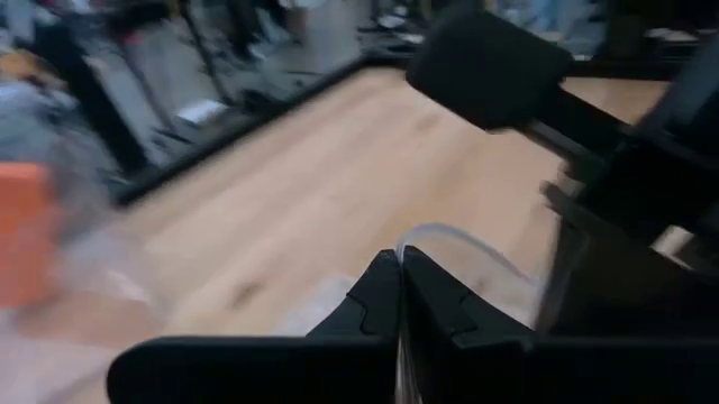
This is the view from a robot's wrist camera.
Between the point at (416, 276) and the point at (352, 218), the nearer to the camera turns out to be the point at (416, 276).
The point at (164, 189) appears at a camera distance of 409 millimetres.
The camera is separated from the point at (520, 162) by 334 millimetres.
